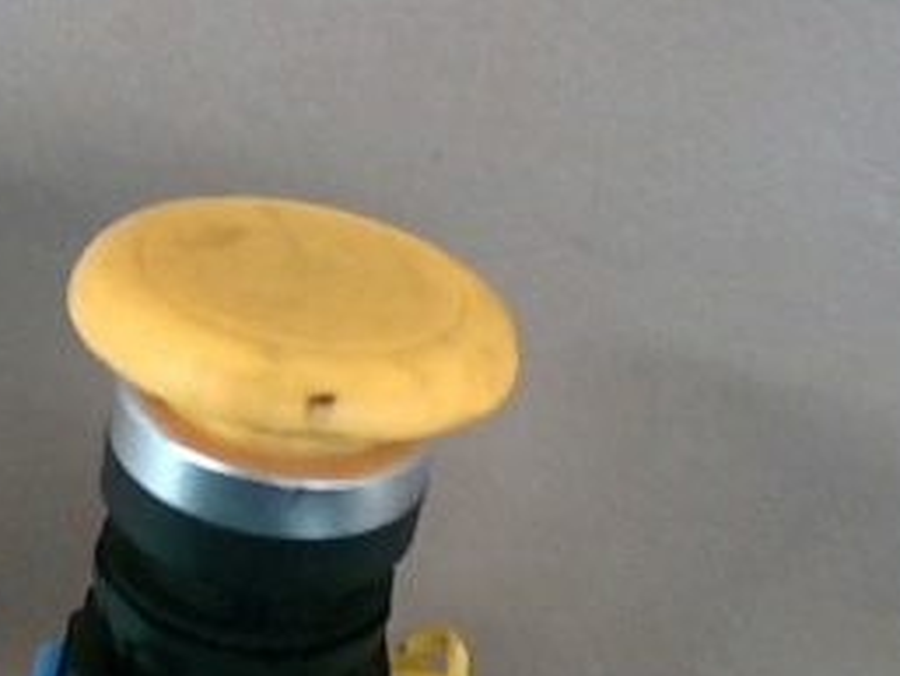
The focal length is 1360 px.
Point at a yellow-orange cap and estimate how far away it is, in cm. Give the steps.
Pixel: (316, 341)
Opposite edges: (71, 280), (506, 389)
Size in pixels = sqrt((506 - 71)^2 + (389 - 280)^2) = 448 px
Real size: about 4.3 cm
Distance from the camera = focal length * real size / size in pixels = 1360 * 4.3 / 448 = 13.1 cm
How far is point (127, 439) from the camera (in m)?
0.127
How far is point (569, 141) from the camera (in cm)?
22.3
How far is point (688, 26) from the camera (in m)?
0.218
